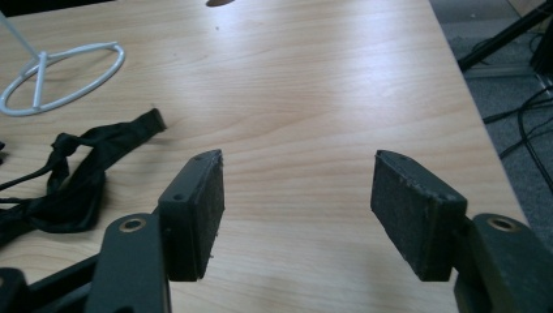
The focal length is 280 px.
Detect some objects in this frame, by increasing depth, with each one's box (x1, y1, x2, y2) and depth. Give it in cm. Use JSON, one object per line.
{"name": "black fabric strap", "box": [0, 108, 166, 246], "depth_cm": 16.1}
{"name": "white wire stand", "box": [0, 12, 125, 116], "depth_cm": 28.8}

